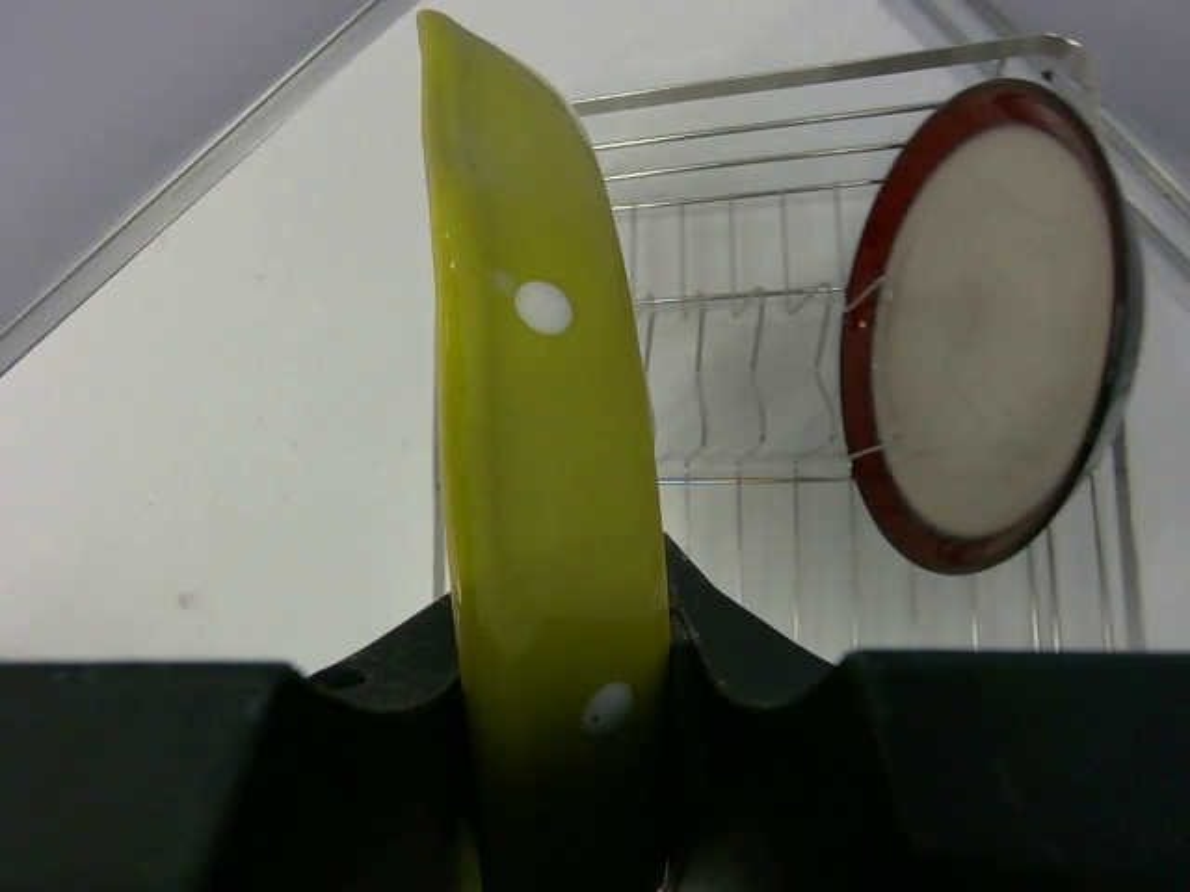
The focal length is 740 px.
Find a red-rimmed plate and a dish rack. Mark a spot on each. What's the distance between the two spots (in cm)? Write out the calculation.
Red-rimmed plate: at (997, 301), depth ≈ 29.3 cm
Dish rack: at (740, 177), depth ≈ 45.4 cm
Offset in the image plane ≈ 12.9 cm
Depth offset = 45.4 - 29.3 = 16.1 cm
Distance = sqrt(offset in the image plane^2 + depth offset^2) = sqrt(12.9^2 + 16.1^2) = 20.6 cm
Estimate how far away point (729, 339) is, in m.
0.447
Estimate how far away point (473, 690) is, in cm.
7.5
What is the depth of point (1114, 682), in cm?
3.2
